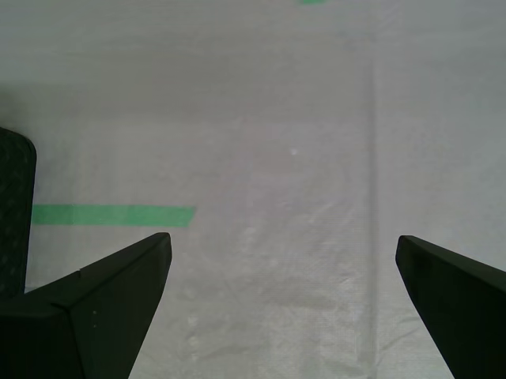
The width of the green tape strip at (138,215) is 1.8 centimetres.
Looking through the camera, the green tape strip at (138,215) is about 28.0 centimetres away.
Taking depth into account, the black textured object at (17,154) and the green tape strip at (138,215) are 11.6 centimetres apart.
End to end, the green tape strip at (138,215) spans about 15.3 centimetres.
